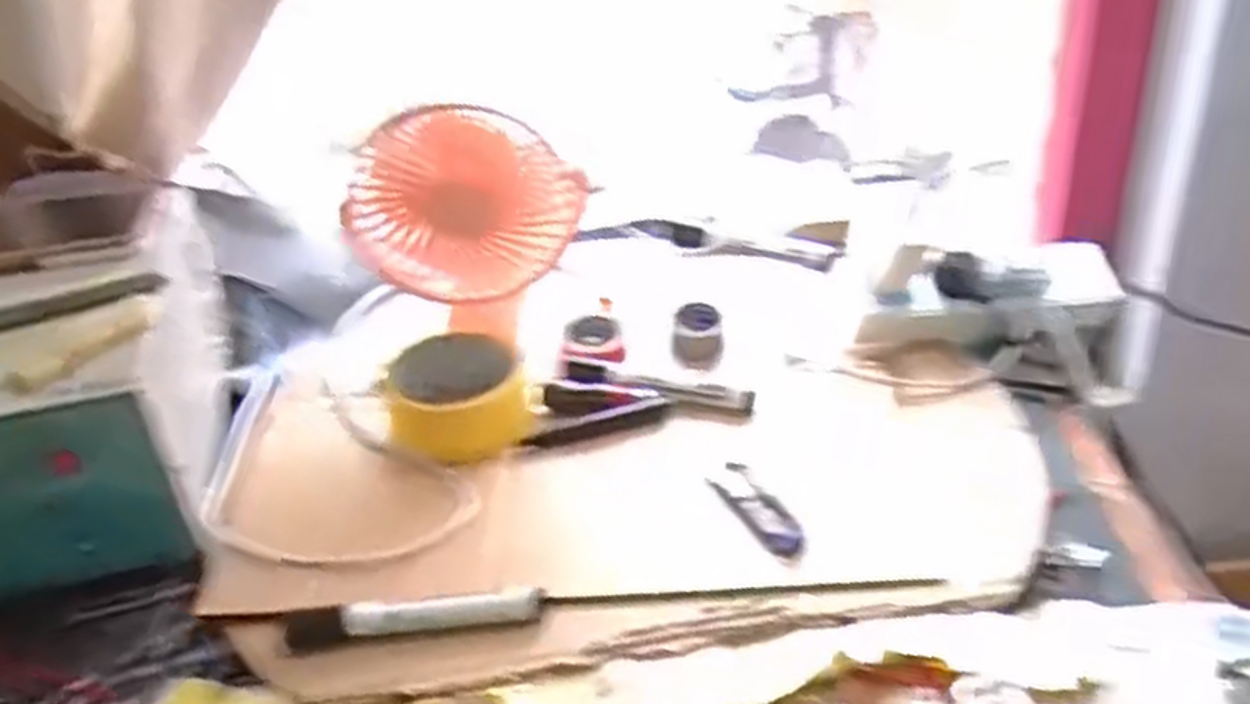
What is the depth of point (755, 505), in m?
0.62
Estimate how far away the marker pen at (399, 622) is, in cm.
56.4
